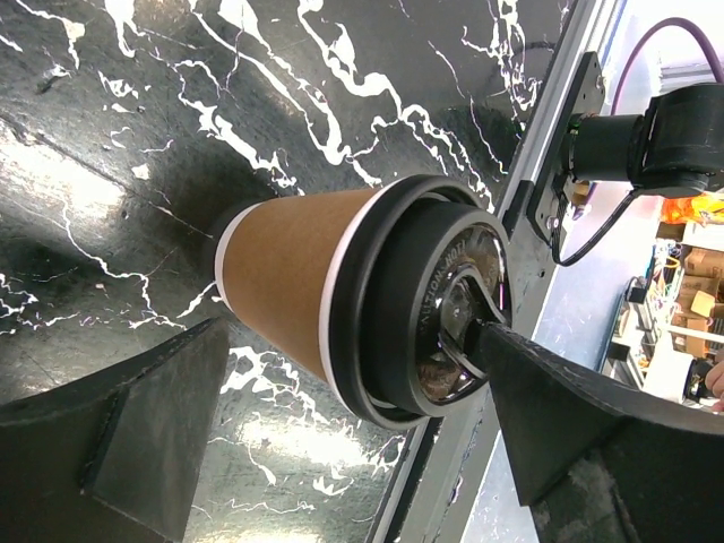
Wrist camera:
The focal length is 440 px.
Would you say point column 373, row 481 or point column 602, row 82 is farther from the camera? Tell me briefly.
That would be point column 602, row 82.
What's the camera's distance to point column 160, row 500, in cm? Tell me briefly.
It's roughly 9.7 cm from the lens.
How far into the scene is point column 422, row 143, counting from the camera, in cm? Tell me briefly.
It's roughly 29.0 cm from the lens.
